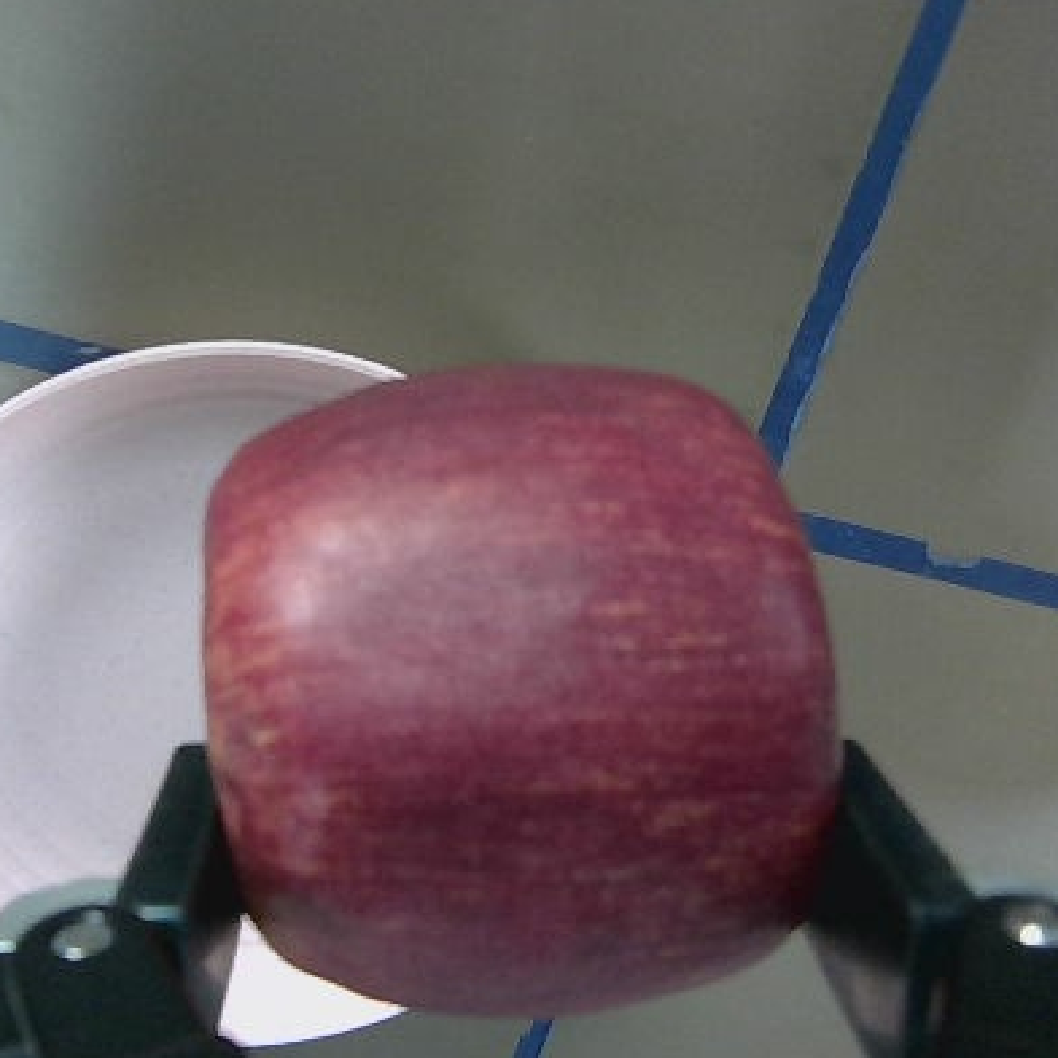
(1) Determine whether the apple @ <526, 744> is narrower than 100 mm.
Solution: yep
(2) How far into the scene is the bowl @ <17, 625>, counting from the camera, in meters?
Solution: I'd say 0.324 m.
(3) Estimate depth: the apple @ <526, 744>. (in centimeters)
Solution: The camera is 12.0 cm from the apple @ <526, 744>.
